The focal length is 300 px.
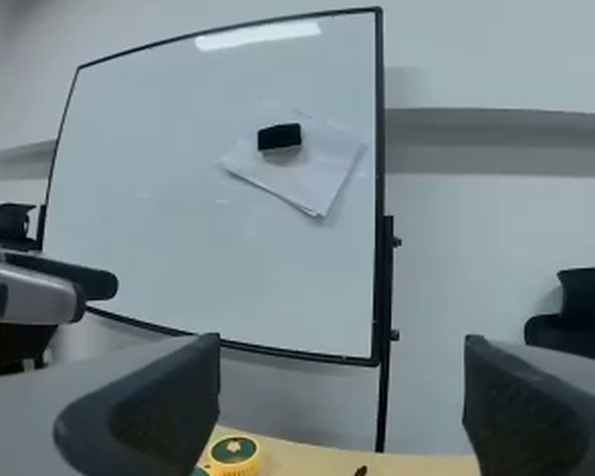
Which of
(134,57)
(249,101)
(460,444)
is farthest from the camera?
(134,57)

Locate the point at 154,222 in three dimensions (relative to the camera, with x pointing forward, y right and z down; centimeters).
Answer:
(81.5, -39.4, -3.4)

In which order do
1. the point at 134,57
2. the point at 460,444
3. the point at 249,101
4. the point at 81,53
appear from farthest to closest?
the point at 81,53
the point at 134,57
the point at 460,444
the point at 249,101

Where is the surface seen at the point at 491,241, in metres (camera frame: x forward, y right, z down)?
(0.818, 0.583, 0.024)

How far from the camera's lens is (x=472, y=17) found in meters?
0.705

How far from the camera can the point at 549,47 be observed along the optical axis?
0.630 meters

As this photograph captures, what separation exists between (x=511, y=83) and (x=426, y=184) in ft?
1.319

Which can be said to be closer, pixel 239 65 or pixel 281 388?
pixel 239 65

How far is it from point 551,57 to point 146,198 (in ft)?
4.215

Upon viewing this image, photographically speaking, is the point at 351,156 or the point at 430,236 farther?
the point at 430,236

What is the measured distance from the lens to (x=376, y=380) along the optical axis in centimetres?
91.2

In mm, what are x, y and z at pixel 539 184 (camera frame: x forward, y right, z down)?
(773, 759, -148)

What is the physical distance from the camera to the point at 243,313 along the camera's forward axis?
0.728m

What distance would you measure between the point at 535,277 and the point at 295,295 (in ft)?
2.372

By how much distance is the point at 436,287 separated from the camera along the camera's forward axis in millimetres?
867

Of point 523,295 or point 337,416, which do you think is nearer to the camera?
point 523,295

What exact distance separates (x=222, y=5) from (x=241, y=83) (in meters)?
0.561

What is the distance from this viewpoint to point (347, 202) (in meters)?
0.660

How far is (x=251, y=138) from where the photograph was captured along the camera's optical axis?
0.732 metres

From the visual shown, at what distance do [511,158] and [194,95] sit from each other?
0.993 meters

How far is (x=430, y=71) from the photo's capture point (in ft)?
2.439

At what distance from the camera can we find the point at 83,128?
0.942 m

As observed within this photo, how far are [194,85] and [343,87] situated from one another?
440mm
